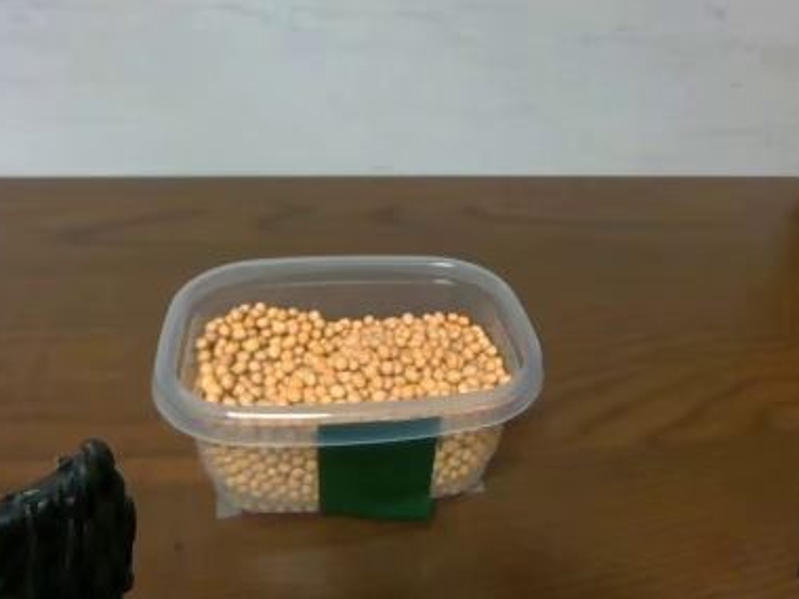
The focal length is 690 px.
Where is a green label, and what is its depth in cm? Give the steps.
Pixel: (373, 473)
Edges: (318, 468), (432, 468)
Size in the image = 432 − 318 = 114 px
Real size ≈ 4.5 cm
Depth = focal length × real size / size in the image = 690 × 4.5 / 114 = 27.2 cm
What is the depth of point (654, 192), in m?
0.644
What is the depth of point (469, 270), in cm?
34.6
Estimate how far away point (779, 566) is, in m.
0.288
